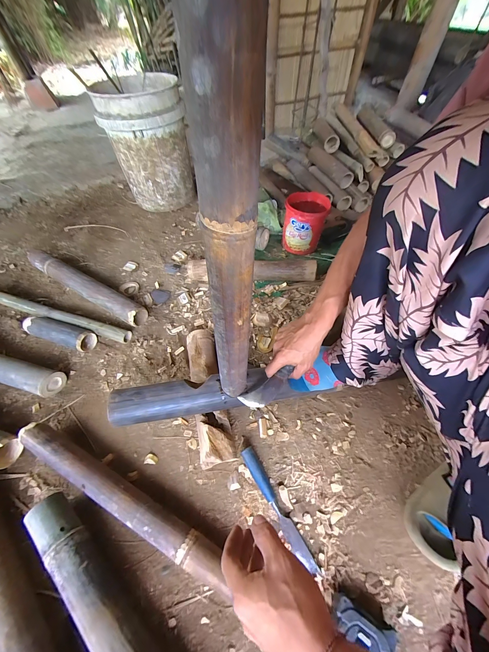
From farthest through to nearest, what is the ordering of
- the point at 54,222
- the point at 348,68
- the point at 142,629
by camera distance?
the point at 348,68 → the point at 54,222 → the point at 142,629

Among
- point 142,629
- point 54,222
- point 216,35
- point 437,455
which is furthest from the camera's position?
point 54,222

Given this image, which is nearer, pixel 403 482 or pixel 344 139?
pixel 403 482

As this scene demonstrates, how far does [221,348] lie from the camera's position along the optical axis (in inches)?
14.33

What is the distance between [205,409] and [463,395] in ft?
1.329

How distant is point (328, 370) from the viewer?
484 mm

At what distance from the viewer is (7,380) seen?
59.6cm

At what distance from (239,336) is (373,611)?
48.5cm

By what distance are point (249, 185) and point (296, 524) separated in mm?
547

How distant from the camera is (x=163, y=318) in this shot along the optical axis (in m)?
0.721

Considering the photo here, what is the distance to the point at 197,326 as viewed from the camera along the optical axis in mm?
697

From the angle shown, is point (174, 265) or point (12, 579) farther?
point (174, 265)

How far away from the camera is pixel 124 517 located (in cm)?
42.3

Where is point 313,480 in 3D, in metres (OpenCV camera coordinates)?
(0.139, 0.308, 0.484)

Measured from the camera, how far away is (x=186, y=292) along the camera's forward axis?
0.770m

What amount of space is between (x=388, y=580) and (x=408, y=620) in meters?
0.047

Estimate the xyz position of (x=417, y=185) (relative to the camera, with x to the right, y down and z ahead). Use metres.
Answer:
(0.133, -0.108, 0.187)

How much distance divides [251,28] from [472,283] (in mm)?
226

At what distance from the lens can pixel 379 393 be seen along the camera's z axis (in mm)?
580

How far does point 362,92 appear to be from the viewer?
189.3cm

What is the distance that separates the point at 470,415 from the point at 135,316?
2.394 feet

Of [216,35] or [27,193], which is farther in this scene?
[27,193]

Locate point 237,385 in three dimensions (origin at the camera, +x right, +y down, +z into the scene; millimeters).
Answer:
(-13, 112, 458)
